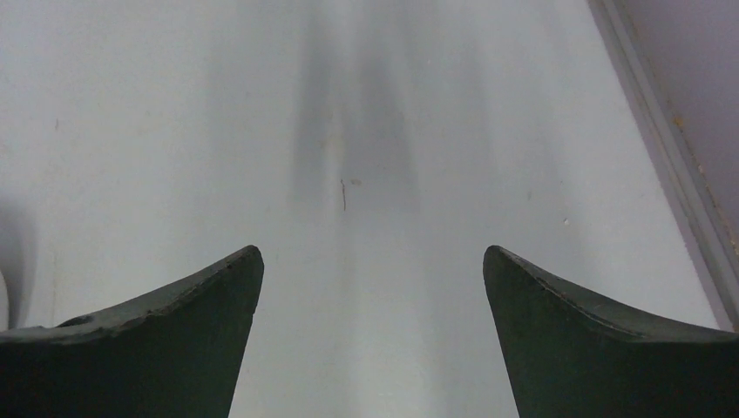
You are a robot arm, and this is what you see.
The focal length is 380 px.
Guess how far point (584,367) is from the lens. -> It's about 0.077 meters away.
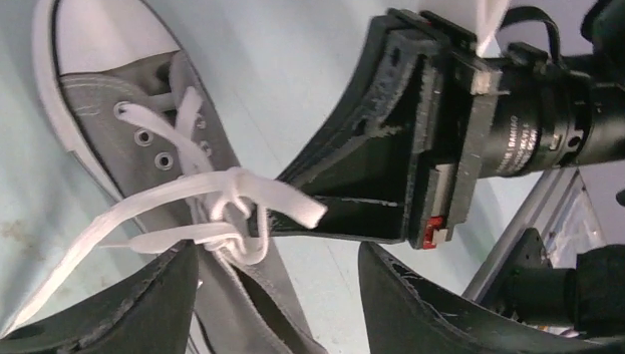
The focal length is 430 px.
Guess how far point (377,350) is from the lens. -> It's about 0.121 meters away.
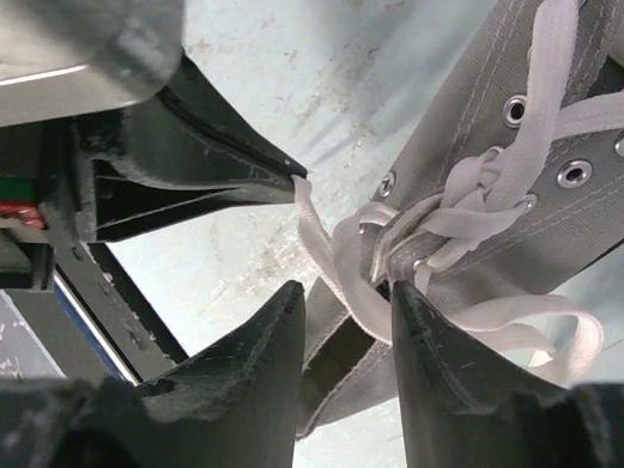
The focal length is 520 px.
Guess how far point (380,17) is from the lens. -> It's about 0.201 meters away.
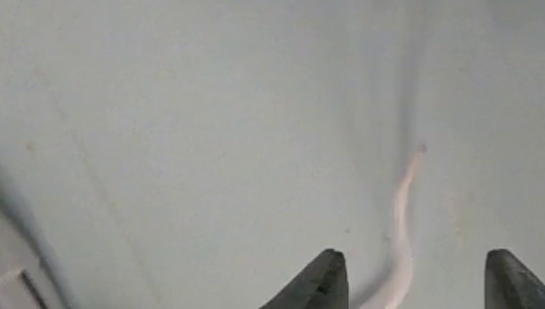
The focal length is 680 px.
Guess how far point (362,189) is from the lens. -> It's about 0.216 meters away.
